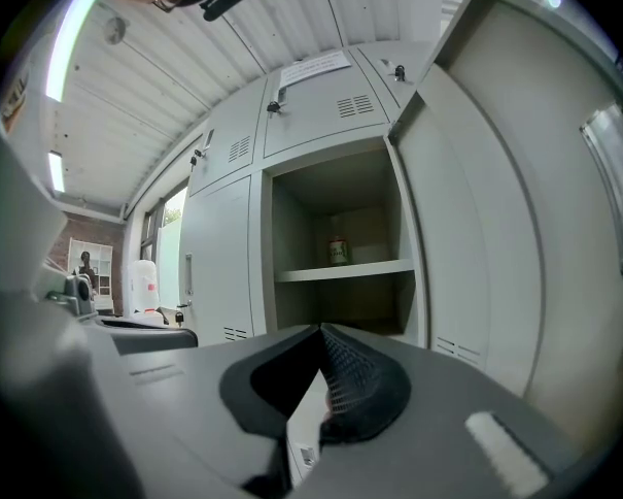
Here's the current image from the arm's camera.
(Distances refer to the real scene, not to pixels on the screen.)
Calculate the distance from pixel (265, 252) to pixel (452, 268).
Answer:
About 27.8 cm, straight-line.
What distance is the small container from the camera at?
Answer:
Estimated at 54.1 cm.
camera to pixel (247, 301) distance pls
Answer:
Pixel (247, 301) sits about 26.9 cm away.
